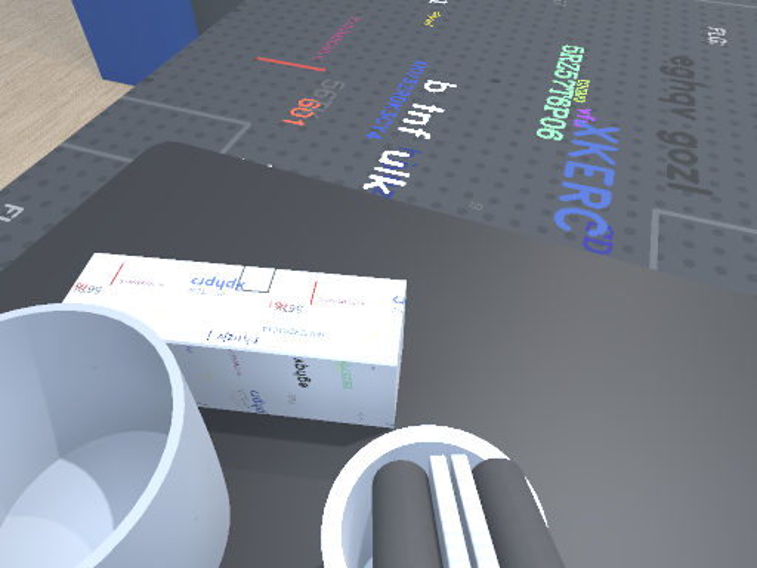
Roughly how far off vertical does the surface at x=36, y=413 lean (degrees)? 3
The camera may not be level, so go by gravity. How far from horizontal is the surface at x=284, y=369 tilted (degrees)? 90
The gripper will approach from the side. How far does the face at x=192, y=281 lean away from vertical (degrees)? 90
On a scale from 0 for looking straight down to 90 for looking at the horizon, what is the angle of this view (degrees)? 42
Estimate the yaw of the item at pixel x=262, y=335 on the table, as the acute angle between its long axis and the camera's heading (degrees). 83
